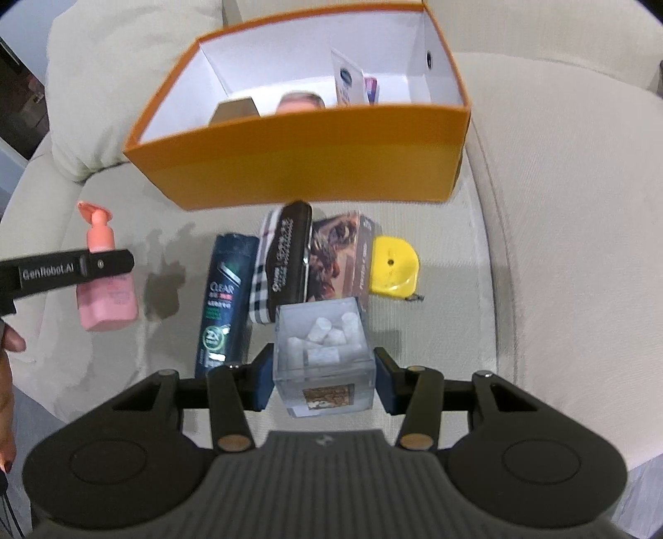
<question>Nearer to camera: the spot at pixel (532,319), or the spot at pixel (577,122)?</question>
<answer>the spot at pixel (532,319)</answer>
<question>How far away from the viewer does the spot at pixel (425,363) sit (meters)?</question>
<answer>0.218 m</answer>
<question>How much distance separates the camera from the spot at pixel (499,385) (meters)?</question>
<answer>0.076 m</answer>
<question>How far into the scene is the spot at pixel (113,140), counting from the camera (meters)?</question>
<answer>0.324 m</answer>
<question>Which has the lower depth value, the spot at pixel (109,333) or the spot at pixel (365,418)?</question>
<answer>the spot at pixel (365,418)</answer>
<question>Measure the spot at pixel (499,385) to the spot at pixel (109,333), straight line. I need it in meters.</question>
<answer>0.384 m</answer>
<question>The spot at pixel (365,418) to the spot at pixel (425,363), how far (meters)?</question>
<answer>0.062 m</answer>
